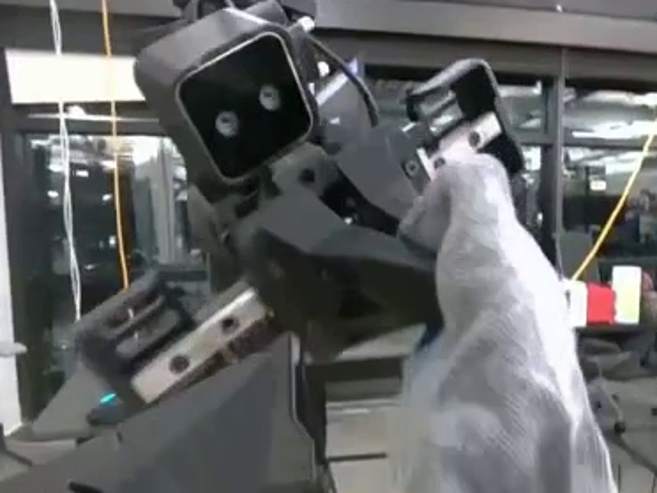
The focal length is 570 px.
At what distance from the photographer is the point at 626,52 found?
11.024ft

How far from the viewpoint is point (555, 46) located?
337.9 cm

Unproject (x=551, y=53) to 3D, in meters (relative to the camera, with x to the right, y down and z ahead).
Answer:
(1.378, -1.192, 3.404)

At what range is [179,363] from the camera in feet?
0.692

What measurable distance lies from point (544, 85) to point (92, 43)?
8.599 feet

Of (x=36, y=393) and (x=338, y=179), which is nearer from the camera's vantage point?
(x=338, y=179)

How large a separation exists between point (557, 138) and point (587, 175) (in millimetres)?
306

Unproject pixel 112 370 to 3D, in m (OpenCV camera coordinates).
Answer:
(-0.073, 0.043, 0.210)

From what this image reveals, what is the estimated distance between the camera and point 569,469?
106 mm

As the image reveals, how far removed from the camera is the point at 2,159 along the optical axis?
3589 mm

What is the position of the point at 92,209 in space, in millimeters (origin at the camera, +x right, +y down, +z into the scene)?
(-1355, -212, 3647)

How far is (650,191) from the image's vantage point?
3415mm

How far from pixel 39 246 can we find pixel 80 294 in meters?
0.350

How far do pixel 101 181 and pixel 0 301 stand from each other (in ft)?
2.762

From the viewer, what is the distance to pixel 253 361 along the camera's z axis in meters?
0.102

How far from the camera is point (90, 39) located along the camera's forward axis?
345.0 centimetres

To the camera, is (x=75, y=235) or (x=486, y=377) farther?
(x=75, y=235)

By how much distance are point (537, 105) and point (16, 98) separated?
298.8cm

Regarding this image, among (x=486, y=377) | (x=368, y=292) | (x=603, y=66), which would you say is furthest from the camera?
(x=603, y=66)

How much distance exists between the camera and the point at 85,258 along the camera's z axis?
3.673 meters

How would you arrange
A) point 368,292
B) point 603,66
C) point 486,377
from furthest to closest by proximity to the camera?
point 603,66 > point 368,292 > point 486,377

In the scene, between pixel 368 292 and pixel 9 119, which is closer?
pixel 368 292

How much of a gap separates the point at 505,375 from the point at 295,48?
0.506ft
